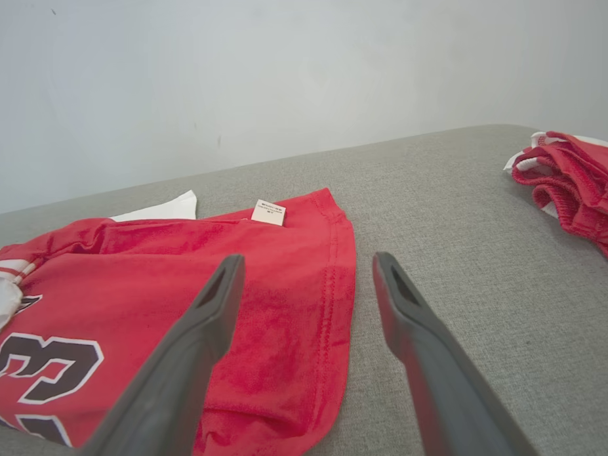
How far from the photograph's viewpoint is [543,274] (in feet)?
0.660

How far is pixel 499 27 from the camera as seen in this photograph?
53.0cm

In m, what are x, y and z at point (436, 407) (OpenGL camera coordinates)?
(0.027, -0.036, -0.060)

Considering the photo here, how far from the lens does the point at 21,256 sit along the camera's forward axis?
252 millimetres

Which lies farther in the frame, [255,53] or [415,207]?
[255,53]

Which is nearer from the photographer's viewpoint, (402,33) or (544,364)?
(544,364)

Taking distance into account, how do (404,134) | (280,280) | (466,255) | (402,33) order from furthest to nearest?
(404,134) > (402,33) > (466,255) > (280,280)

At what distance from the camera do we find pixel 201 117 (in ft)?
1.998

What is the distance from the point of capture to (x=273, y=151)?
0.639 metres

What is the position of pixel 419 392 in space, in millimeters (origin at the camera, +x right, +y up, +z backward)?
(26, -37, -68)

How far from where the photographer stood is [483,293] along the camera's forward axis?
198 mm

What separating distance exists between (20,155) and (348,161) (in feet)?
2.135

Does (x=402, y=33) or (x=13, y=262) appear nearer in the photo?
(x=13, y=262)

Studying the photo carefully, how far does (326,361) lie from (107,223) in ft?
0.688

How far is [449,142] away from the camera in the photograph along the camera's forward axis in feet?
1.364

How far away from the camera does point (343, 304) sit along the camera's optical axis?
179mm

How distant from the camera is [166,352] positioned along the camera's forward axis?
7.1 cm

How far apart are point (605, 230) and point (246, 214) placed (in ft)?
0.873

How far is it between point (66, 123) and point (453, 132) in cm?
66.5

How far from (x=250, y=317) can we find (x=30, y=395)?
124 millimetres

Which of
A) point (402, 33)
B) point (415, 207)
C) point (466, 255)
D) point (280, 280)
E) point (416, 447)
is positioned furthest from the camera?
point (402, 33)

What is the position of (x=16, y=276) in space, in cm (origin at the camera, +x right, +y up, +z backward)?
(-21.5, -3.6, -24.1)

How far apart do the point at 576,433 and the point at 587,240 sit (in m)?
0.146
